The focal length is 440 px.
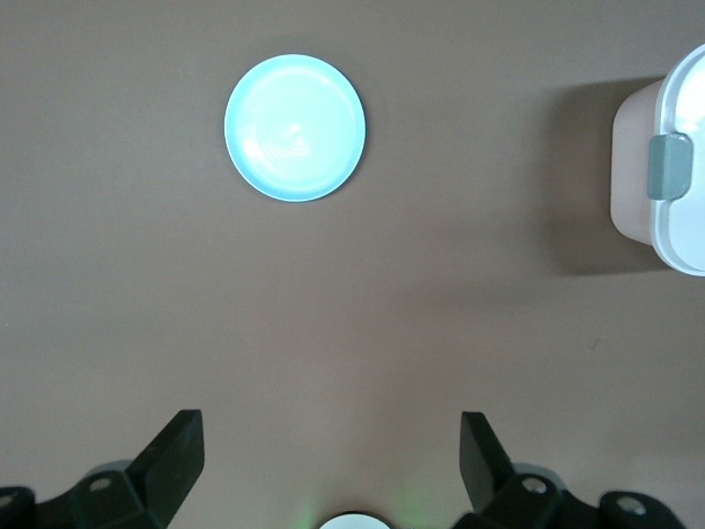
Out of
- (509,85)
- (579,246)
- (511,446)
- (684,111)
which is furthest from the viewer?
(511,446)

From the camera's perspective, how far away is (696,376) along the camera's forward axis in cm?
63.9

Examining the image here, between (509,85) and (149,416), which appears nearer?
(509,85)

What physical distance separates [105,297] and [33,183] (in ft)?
0.610

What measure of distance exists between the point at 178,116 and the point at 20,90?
0.706 ft

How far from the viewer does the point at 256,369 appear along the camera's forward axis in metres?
0.663

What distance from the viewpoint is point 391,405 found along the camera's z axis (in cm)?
66.7

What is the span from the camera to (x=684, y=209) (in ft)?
1.454

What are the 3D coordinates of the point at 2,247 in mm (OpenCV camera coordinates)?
(-509, -25, 639)

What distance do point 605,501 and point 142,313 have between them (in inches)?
26.25

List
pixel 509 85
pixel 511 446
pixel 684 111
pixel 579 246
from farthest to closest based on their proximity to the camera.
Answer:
pixel 511 446
pixel 579 246
pixel 509 85
pixel 684 111

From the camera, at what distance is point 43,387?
0.682 metres

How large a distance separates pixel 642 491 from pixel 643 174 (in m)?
0.523

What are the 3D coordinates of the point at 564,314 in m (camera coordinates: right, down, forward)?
(0.309, 0.072, 0.629)

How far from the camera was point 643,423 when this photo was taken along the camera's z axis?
658 millimetres

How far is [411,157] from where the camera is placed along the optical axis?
594 millimetres

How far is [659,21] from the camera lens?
0.549 m

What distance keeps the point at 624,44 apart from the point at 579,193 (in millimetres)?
193

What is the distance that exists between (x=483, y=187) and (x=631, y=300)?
0.899 feet

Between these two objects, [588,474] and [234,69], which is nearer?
[234,69]

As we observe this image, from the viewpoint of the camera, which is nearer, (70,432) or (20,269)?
(20,269)

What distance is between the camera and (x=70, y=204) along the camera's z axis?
0.623 meters

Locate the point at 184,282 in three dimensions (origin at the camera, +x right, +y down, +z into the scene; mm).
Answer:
(-245, 26, 640)
